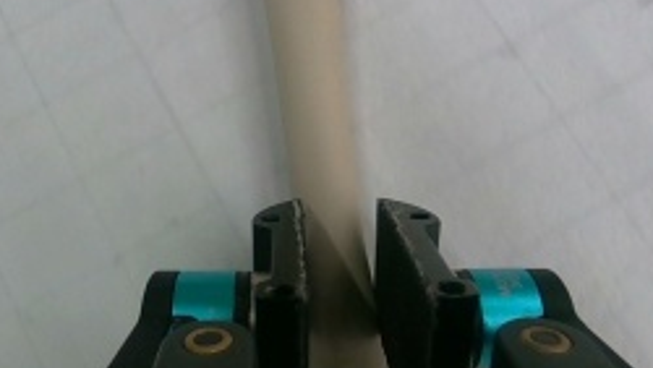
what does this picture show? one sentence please a black gripper with teal parts has its two jaws on either side of a long beige bar or stick, above a pale surface with faint lines.
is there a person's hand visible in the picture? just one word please no
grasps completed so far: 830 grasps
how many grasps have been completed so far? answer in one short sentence 830 grasps have been completed so far.
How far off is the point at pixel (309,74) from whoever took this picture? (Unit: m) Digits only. 0.108
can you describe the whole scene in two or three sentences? two black gripper jaws with teal metallic sections come in from the bottom of the frame. between them is a long, smooth beige object that runs up and out of the top of the picture. the background is a light grey surface crossed by faint lines.
